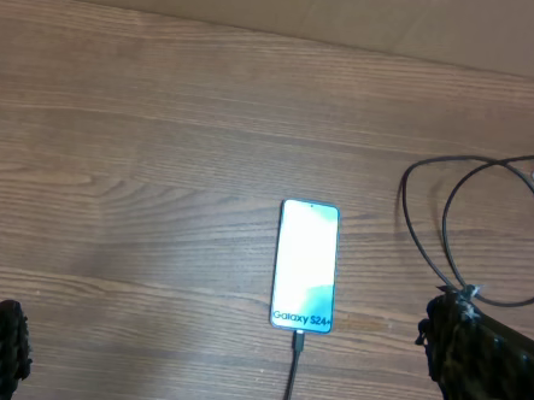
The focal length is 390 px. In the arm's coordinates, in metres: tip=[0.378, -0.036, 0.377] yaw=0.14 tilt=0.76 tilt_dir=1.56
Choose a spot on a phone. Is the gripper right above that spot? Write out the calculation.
Phone: at (306, 247)
Spot straight below the gripper: (165, 304)
Gap right in the image ~ 0.172 m
Gap up in the image ~ 0.072 m
Image right, in the arm's axes = (cos(yaw), sin(yaw)) = (cos(0.14), sin(0.14)) = (0.990, 0.140)
Image up, in the arm's axes = (-sin(yaw), cos(yaw)) = (-0.140, 0.990)
Move = gap right * image right + gap up * image up = 0.172 * (0.990, 0.140) + 0.072 * (-0.140, 0.990) = (0.160, 0.095) m
Goal = tip + move = (0.378, -0.036) + (0.160, 0.095) = (0.538, 0.059) m
Length of the move = sqrt(0.160**2 + 0.095**2) = 0.186 m
Lined up (within 0.02 m)? 0.186 >= 0.02, so no
